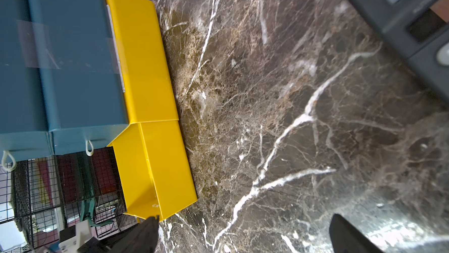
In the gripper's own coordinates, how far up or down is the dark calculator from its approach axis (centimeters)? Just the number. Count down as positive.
-9.2
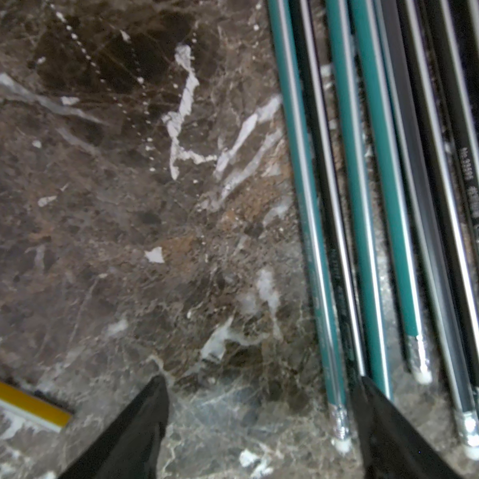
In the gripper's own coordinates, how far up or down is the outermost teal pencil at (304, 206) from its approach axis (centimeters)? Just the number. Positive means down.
-5.2
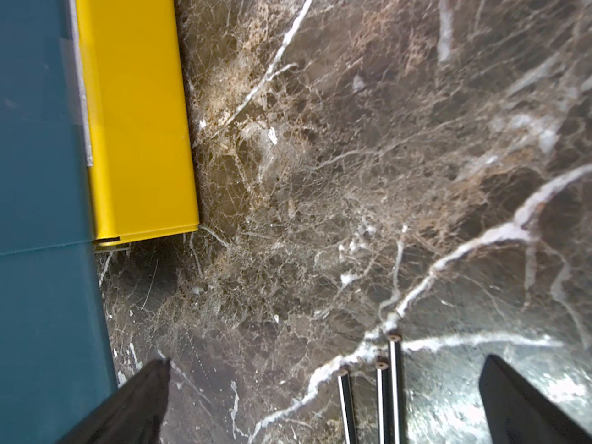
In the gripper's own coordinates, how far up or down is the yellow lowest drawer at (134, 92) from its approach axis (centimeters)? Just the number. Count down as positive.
-5.6
